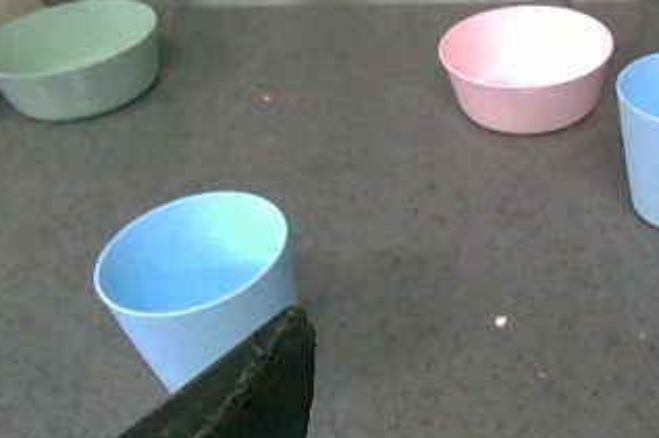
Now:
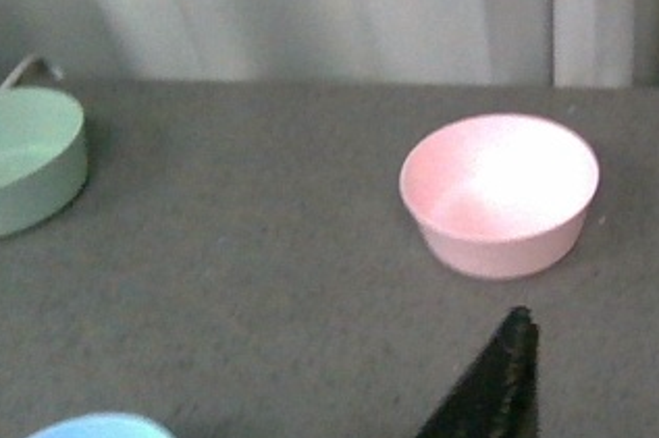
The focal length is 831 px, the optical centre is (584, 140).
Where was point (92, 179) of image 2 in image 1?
[161, 77]
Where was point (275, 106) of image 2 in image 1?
[320, 23]
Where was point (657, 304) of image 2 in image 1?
out of view
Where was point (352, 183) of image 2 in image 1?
[393, 74]
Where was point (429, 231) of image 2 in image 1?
[465, 91]
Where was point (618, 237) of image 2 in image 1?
hidden
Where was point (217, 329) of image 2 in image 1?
[281, 175]
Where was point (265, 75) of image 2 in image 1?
[309, 1]
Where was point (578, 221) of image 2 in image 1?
[597, 80]
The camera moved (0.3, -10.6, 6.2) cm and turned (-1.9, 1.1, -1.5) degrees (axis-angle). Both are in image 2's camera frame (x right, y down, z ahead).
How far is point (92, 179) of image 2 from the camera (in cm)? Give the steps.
In image 1: (161, 77)
Lens distortion: small
Corrected for the turn = (161, 77) rotated by (1.9, -1.1, 1.5) degrees = (141, 37)
Shift in y = 37 − 179 = -142 px
Pixels from centre = 37 − 140 = -103 px
Depth = (focal length × move down − pixels from centre × move ahead) / shift = (831 × (-10.6) − (-103) × 6.2) / (-142) = (-8808.6 − (-638.6)) / (-142) = -8170 / (-142) = 57.5 cm
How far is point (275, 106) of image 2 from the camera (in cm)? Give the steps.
In image 1: (320, 23)
Lens distortion: small
Corrected for the turn = (320, 23) rotated by (1.9, -1.1, 1.5) degrees = (304, -13)
Shift in y = -13 − 106 = -119 px
Pixels from centre = -13 − 140 = -153 px
Depth = (focal length × move down − pixels from centre × move ahead) / shift = (831 × (-10.6) − (-153) × 6.2) / (-119) = (-8808.6 − (-948.6)) / (-119) = -7860 / (-119) = 66.1 cm
